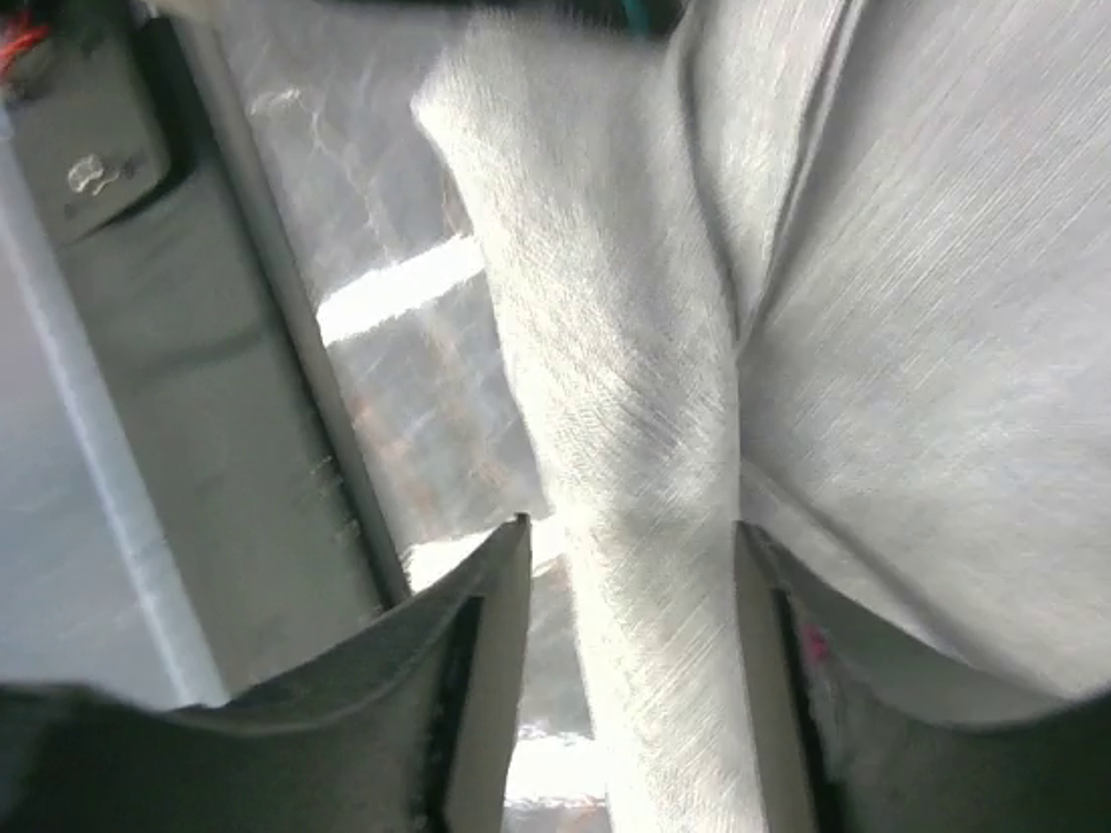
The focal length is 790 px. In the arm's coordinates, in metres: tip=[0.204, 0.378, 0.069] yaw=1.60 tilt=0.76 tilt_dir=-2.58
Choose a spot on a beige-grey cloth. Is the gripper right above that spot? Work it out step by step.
Beige-grey cloth: pixel (894, 269)
Going straight down, the gripper lands at: (692, 495)
Error right in the image ≈ 0.037 m
Error up in the image ≈ 0.049 m
Image right, in the arm's axes = (cos(yaw), sin(yaw)) = (cos(1.60), sin(1.60)) = (-0.029, 1.000)
Image up, in the arm's axes = (-sin(yaw), cos(yaw)) = (-1.000, -0.029)
Move = error right * image right + error up * image up = 0.037 * (-0.029, 1.000) + 0.049 * (-1.000, -0.029) = (-0.050, 0.036) m
New position = tip + move = (0.204, 0.378) + (-0.050, 0.036) = (0.154, 0.414) m
Length of the move = sqrt((-0.050)^2 + 0.036^2) = 0.062 m
Lined up (within 0.02 m)? 0.062 >= 0.02, so no
